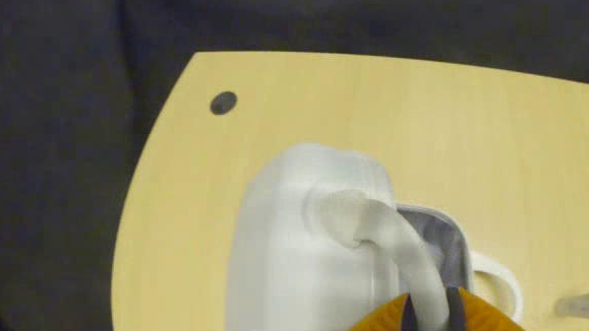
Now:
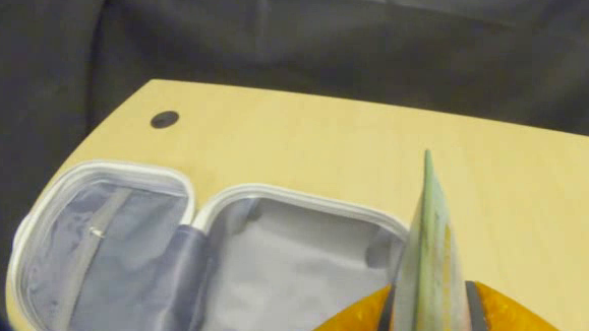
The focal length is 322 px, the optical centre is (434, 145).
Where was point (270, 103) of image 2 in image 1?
[325, 72]
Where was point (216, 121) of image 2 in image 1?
[273, 98]
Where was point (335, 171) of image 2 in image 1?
[396, 149]
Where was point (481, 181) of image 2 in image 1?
[523, 153]
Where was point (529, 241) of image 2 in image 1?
[554, 214]
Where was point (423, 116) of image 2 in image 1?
[474, 76]
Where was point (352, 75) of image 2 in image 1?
[402, 24]
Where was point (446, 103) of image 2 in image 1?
[496, 48]
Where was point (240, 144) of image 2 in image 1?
[307, 126]
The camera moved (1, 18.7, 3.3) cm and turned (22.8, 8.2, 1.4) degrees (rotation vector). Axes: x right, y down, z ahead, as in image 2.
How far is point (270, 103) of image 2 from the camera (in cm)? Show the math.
Same point in image 1: (325, 72)
Lens distortion: too large to triangulate
Depth by eye: about 60.2 cm
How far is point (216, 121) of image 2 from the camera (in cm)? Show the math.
Same point in image 1: (273, 98)
Lens distortion: too large to triangulate
Depth by eye: about 50.4 cm
